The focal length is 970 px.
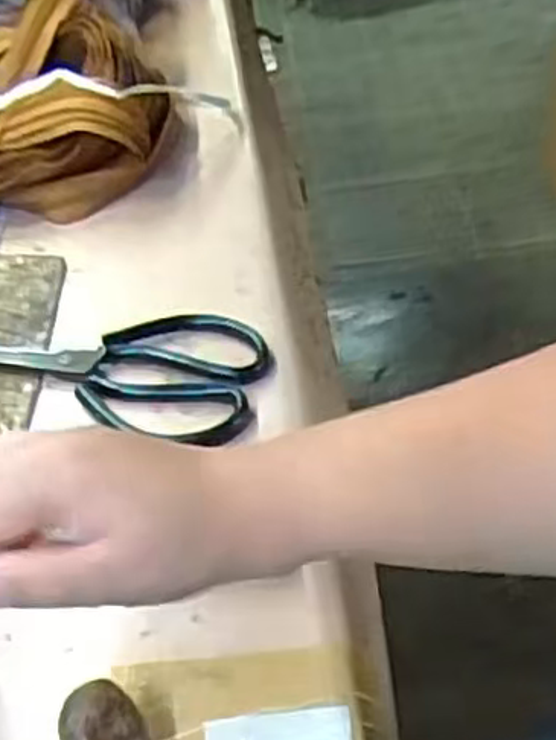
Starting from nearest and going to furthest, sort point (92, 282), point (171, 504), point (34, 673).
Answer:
point (171, 504) → point (34, 673) → point (92, 282)

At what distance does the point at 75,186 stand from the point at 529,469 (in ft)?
1.564

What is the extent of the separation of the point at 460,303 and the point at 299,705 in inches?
58.08

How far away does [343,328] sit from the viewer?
1884mm

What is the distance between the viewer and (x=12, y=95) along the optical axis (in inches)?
29.30

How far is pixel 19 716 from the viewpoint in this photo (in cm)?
44.7

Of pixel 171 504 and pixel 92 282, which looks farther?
pixel 92 282

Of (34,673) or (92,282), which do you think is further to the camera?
(92,282)

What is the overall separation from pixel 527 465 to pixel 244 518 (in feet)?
0.362

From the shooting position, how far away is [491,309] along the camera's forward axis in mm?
1873

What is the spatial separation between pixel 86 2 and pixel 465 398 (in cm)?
51.8

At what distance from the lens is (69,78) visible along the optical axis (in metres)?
0.722

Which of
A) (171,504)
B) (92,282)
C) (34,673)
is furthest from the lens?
(92,282)

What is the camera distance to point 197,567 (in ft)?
1.195

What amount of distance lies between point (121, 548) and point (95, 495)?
22mm

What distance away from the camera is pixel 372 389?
1.780m

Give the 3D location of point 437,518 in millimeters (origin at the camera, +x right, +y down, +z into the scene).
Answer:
(63, 59, 381)

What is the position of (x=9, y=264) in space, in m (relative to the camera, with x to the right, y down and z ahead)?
(-0.190, -0.071, 0.706)

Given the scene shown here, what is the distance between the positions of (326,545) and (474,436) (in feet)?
0.232

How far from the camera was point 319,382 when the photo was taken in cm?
63.8

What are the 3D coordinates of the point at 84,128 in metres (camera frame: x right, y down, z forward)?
(-0.138, -0.164, 0.727)

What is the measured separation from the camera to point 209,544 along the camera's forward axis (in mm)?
365
